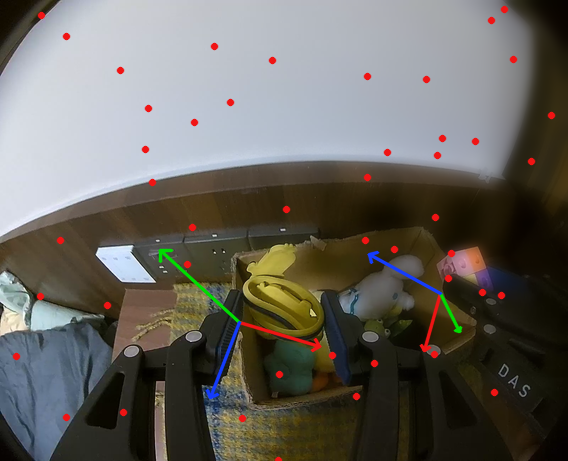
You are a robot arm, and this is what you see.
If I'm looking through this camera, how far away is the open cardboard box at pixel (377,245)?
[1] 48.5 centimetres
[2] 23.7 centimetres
2
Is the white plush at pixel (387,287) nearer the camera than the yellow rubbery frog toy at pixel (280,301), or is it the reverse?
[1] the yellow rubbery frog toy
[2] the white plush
1
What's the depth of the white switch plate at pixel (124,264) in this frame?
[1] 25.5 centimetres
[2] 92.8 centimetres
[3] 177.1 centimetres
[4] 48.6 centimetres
1
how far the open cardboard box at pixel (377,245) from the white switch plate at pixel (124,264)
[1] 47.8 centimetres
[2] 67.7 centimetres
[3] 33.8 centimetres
3
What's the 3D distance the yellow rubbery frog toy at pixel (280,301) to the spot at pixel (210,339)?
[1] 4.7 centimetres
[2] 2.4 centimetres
1
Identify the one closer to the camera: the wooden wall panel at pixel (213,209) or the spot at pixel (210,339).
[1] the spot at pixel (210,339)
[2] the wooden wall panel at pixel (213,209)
1
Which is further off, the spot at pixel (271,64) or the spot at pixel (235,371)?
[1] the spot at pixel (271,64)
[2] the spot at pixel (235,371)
2
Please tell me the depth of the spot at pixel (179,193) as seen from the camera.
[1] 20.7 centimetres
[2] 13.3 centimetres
1
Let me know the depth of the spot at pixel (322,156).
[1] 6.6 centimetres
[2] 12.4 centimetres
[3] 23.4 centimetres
3
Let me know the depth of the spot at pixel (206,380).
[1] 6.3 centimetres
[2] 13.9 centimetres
1
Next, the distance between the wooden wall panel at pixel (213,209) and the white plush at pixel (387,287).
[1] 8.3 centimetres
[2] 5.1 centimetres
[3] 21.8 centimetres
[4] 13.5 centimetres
3
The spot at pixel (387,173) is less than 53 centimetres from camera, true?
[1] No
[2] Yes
2
